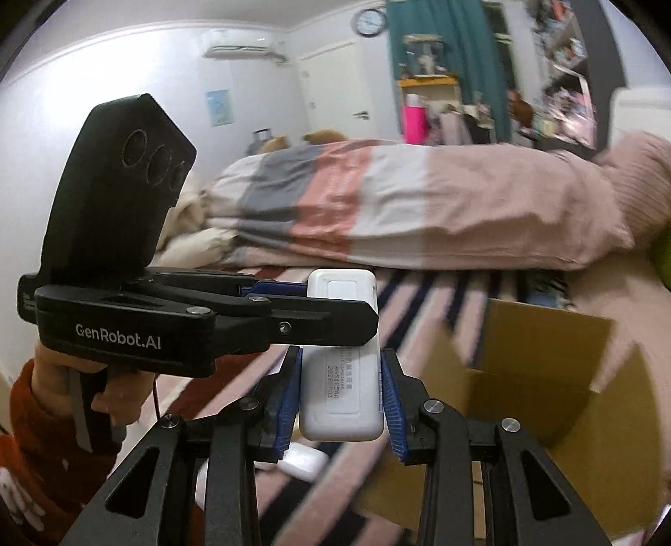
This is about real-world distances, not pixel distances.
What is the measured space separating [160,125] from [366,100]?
3.247 m

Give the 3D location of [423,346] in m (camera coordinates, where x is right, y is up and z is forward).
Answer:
(0.135, -0.111, 0.377)

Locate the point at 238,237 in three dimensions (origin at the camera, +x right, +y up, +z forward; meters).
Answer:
(-0.277, 0.104, 0.716)

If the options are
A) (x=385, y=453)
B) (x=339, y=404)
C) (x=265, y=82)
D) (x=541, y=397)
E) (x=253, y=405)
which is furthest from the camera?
(x=265, y=82)

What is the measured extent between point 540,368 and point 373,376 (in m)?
0.184

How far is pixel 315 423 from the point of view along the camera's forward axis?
91 millimetres

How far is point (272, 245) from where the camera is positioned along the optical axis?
0.667 metres

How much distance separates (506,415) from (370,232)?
0.425 meters

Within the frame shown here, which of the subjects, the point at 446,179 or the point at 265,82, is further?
the point at 265,82

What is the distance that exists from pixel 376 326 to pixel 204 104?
2.811 meters

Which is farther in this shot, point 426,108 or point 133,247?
point 426,108

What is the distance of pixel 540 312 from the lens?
16.7 centimetres

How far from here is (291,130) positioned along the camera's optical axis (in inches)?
115.33

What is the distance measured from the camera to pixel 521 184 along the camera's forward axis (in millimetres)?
396

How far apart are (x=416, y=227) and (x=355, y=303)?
0.432m

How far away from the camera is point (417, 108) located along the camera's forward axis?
2.096m

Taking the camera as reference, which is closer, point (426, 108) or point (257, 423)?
point (257, 423)

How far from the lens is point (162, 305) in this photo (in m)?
0.062

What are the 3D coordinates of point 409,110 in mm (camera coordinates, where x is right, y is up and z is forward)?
(707, 1575, 2144)

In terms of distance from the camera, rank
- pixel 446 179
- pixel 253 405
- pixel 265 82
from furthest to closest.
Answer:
pixel 265 82, pixel 446 179, pixel 253 405

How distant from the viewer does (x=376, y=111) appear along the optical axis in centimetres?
265.0

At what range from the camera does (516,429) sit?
5.6 centimetres

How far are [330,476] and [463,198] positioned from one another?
1.672 ft
